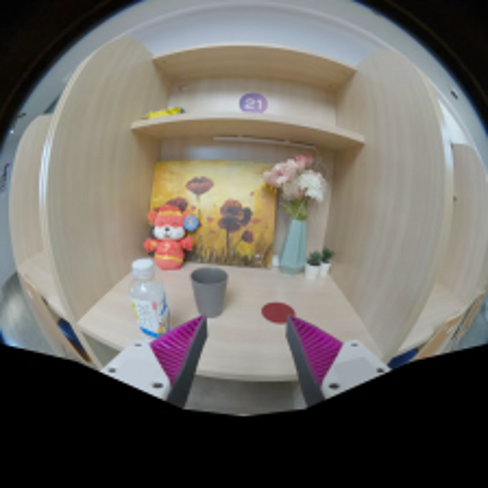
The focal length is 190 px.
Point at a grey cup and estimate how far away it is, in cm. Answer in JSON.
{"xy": [210, 290], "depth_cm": 39.4}
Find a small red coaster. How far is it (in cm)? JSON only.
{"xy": [277, 312], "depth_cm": 46.9}
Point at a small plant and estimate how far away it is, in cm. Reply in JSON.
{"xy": [319, 260], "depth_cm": 64.7}
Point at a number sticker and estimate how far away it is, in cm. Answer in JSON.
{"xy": [253, 103], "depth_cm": 62.3}
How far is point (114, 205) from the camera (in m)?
0.47
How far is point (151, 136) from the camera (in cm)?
59.5
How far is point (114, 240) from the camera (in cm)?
49.4
